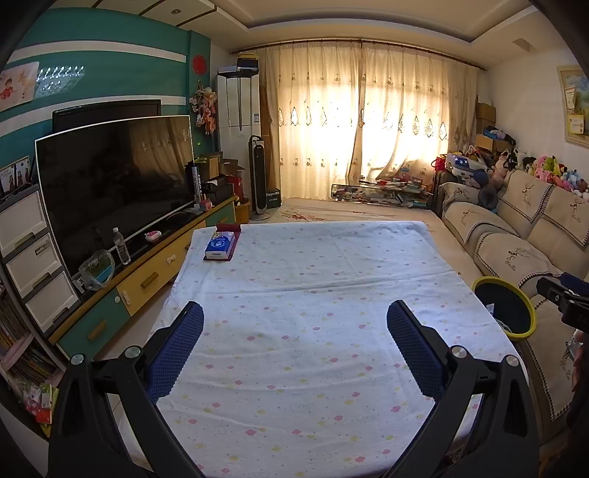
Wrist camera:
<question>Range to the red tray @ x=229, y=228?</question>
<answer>0.57 m</answer>
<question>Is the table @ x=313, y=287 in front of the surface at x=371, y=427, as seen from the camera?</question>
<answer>no</answer>
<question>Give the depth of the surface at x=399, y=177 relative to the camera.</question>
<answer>2.58 m</answer>
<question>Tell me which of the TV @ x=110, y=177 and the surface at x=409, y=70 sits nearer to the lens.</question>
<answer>the TV @ x=110, y=177</answer>
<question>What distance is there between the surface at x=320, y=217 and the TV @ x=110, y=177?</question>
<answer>1.81 m</answer>
